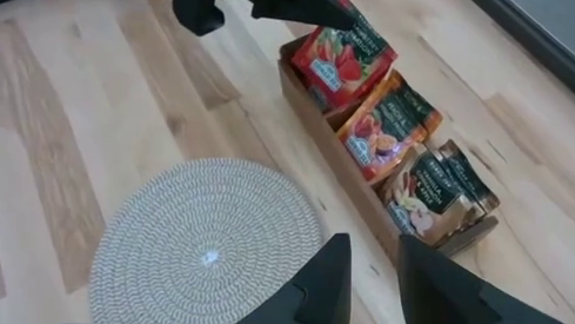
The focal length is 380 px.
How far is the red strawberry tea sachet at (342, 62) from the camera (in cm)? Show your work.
Real size ≈ 7.2 cm
Opposite edges: (314, 31), (368, 91)
Size in pixels = √((368 − 314)² + (91 − 31)²) = 81 px
Distance = focal length × real size ÷ size in pixels = 380 × 7.2 ÷ 81 = 33.8 cm
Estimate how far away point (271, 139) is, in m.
0.391
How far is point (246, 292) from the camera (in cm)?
31.7
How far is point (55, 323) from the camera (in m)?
0.310
